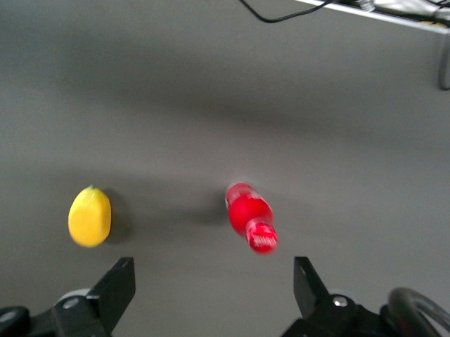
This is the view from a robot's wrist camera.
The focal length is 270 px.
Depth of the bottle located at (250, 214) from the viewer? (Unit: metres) 0.287 metres.
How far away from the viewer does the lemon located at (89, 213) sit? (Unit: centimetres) 36.3 centimetres.
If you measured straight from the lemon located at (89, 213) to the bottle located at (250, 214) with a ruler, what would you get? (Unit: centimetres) 22.4 centimetres.
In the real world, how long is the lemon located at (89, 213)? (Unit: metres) 0.084 metres.
